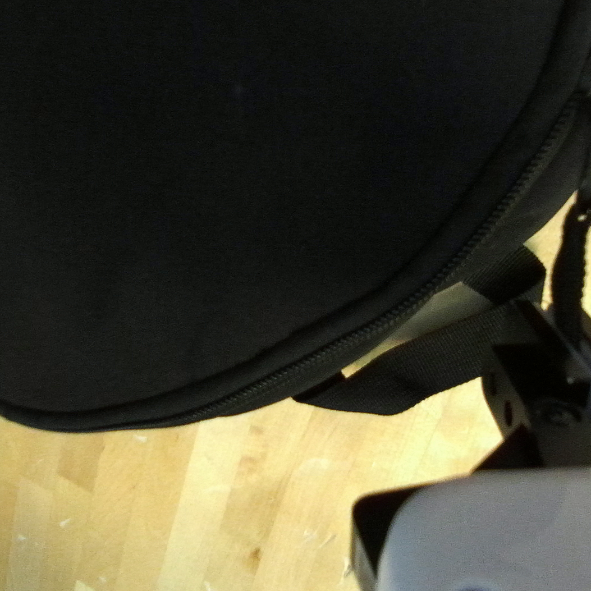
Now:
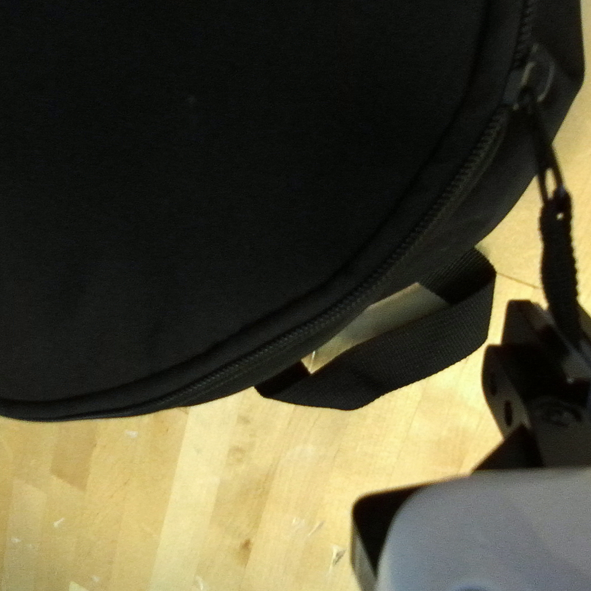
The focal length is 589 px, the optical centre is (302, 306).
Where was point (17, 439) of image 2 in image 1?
[23, 439]
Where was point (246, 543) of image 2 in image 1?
[256, 551]
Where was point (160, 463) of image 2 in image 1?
[169, 469]
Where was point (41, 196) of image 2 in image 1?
[57, 212]
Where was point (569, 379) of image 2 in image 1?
on the gripper
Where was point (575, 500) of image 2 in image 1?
on the gripper
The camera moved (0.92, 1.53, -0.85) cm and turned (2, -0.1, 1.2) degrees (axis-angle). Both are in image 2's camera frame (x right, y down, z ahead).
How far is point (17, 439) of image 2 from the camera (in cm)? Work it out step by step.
In image 1: (23, 439)
Lens distortion: small
Corrected for the turn = (23, 439) rotated by (-2, 0.1, -1.2) degrees = (25, 467)
Parallax in y = 467 − 439 = 28 px
Pixels from centre = 467 − 306 = 161 px
Depth = (focal length × move down − pixels from centre × move ahead) / parallax = (589 × 1.53 − 161 × (-0.85)) / 28 = (901.17 − (-136.85)) / 28 = 1038.02 / 28 = 37.1 cm
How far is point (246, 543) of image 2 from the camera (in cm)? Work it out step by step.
In image 1: (256, 551)
Lens distortion: small
Corrected for the turn = (256, 551) rotated by (-2, 0.1, -1.2) degrees = (262, 576)
Parallax in y = 576 − 543 = 33 px
Pixels from centre = 576 − 306 = 270 px
Depth = (focal length × move down − pixels from centre × move ahead) / parallax = (589 × 1.53 − 270 × (-0.85)) / 33 = (901.17 − (-229.5)) / 33 = 1130.67 / 33 = 34.3 cm
